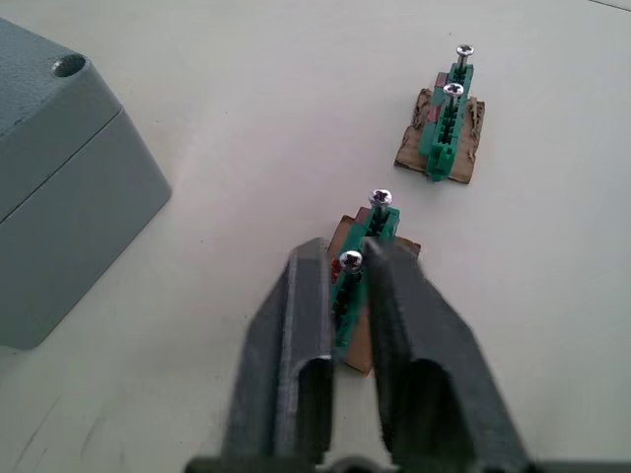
Question: point (414, 282) further from lens than the green terminal block located at (348, 299)
Return a boolean.
Answer: False

Question: how far is point (414, 282) from the green terminal block located at (348, 299) in real life
Measure in metres. Just the number.
Answer: 0.034

Question: Which is further off, point (551, 423) or point (296, 288)?
Answer: point (551, 423)

Question: What depth would a depth sensor at the camera report for point (109, 224)? Measure in metres. Just the number.
Answer: 0.121

Question: distance camera point (111, 155)
Measure in metres. Just the number.
Answer: 0.110

